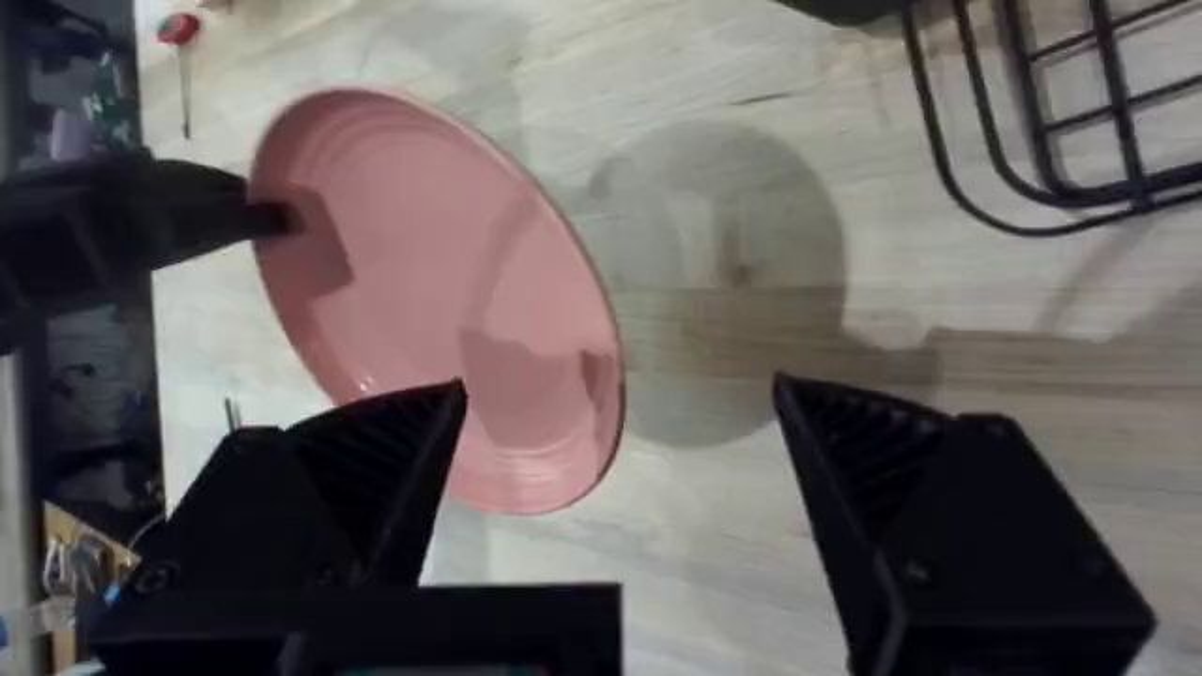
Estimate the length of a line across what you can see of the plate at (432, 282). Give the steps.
True size: about 16.9 cm
Opposite edges: (262, 145), (617, 444)
Apparent size = sqrt((617 - 262)^2 + (444 - 145)^2) = 464 px
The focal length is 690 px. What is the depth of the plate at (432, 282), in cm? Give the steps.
Distance from the camera = focal length * true size / apparent size = 690 * 16.9 / 464 = 25.1 cm
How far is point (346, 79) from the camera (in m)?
0.548
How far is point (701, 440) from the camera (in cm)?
36.3
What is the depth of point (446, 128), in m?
0.213
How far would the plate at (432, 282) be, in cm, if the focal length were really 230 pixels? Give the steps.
Distance from the camera = focal length * true size / apparent size = 230 * 16.9 / 464 = 8.4 cm
